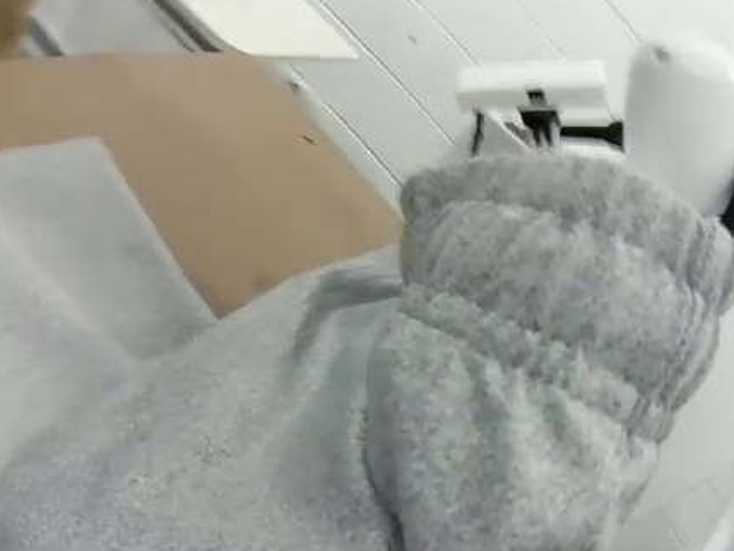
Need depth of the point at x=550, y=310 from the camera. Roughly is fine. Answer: About 93 millimeters.
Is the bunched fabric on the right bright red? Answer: No, it's grey.
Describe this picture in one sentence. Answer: A blurry close-up shows grey fabric with a bunched, ribbed section, next to a flat tan surface and some white plastic parts.
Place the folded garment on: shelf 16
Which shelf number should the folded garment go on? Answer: Shelf 16
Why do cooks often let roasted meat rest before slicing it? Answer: Resting helps the meat keep more of its juices when it is cut.
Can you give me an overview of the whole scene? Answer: Soft grey fabric fills much of the view, with a thick, gathered section on the right. A flat tan surface lies at the upper left, partly covered by the fabric. Behind them are white boards with thin dark lines between them, and white and black equipment at the upper right.
